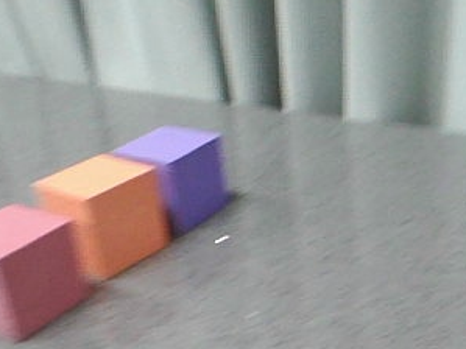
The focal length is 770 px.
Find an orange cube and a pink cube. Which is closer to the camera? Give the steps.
Orange cube: at (111, 193), depth ≈ 52.5 cm
Pink cube: at (10, 264), depth ≈ 46.2 cm
Comparison: 46.2 < 52.5
Closer: pink cube
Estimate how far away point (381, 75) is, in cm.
75.6
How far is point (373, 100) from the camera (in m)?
0.770
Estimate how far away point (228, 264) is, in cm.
54.5
